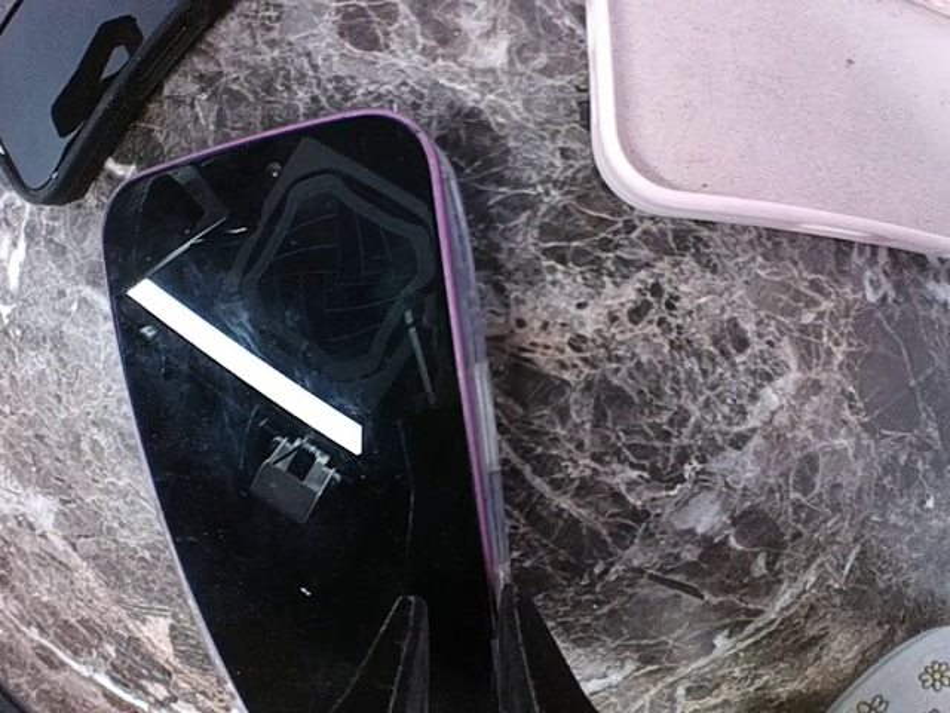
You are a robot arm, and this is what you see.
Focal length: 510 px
### hmm, the phone located at x=80, y=63... left of my hand or right?
left

### In the wrist cam, what up/down offset separates the end effector's pointing axis from the pink case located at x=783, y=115 in millimeters? Count down as positive.
-97

### Check whether the pink case lies right of the TCP. Write 1 for yes and 0 for no.
1

### Say the depth of the phone located at x=80, y=63. Use millimeters.
88

### Say the depth of the pink case. Use millimeters.
86

